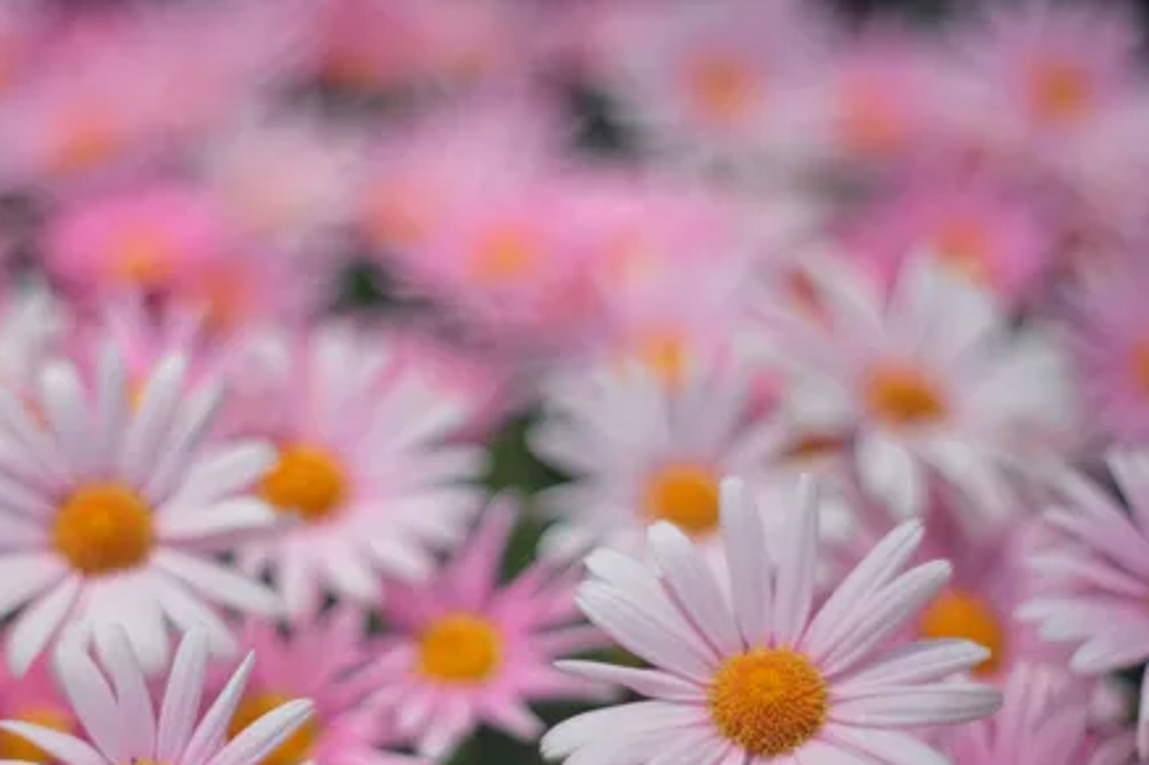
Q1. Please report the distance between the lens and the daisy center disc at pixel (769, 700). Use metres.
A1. In camera coordinates, the daisy center disc at pixel (769, 700) has a depth of 0.29 metres.

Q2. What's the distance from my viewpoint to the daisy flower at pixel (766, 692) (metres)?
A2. Measured from the camera, the daisy flower at pixel (766, 692) is 0.29 metres away.

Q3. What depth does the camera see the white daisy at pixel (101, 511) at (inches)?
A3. Relative to the camera, the white daisy at pixel (101, 511) sits at a depth of 13 inches.

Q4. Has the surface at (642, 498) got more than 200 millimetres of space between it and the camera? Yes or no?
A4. Yes.

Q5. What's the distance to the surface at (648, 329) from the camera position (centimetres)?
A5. The camera sees the surface at (648, 329) at a depth of 41 centimetres.

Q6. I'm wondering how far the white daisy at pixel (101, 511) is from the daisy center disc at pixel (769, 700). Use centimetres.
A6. Going straight from the daisy center disc at pixel (769, 700) to the white daisy at pixel (101, 511) covers 10 centimetres.

